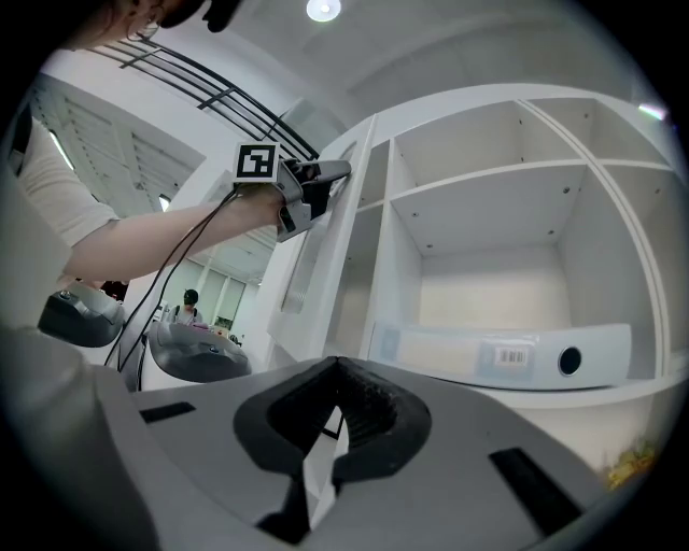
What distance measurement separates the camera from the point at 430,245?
40.8cm

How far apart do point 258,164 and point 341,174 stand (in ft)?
0.453

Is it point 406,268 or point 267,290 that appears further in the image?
point 267,290

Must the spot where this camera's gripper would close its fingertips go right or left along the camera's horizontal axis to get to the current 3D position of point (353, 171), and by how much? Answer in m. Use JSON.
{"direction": "right", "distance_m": 0.027}

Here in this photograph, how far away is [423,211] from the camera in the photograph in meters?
0.310

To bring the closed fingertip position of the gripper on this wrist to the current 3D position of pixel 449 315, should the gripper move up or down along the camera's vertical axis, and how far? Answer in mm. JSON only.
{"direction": "down", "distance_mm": 48}

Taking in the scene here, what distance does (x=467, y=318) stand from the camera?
33.2cm

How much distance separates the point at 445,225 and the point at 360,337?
0.401 m

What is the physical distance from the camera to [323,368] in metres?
0.093

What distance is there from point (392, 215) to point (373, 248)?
19.0 centimetres

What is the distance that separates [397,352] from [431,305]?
0.275 meters

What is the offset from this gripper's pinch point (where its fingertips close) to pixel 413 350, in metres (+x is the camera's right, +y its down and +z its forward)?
(0.093, 0.037, 0.071)

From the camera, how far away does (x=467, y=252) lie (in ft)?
1.256

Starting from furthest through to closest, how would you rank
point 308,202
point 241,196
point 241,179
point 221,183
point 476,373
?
point 221,183 > point 308,202 > point 241,196 > point 241,179 > point 476,373

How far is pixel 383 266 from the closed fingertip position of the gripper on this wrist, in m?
0.188

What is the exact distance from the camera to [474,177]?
0.670 feet

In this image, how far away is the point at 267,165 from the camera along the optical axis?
0.637 feet

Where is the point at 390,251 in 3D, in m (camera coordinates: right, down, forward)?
(0.086, -0.045, 0.287)

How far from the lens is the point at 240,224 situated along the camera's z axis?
8.67 inches

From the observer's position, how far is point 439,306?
1.277 feet

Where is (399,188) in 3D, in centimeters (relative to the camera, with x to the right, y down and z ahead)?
(14.3, -21.8, 36.6)

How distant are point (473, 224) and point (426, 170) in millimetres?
326

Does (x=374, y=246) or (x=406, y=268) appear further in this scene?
(x=374, y=246)

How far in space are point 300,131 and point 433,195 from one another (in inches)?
159.51

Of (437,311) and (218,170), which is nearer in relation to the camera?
(437,311)

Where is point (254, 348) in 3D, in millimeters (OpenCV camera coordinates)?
(-562, 461, 916)

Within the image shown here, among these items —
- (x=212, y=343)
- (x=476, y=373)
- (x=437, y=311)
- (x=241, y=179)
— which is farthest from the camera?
(x=212, y=343)
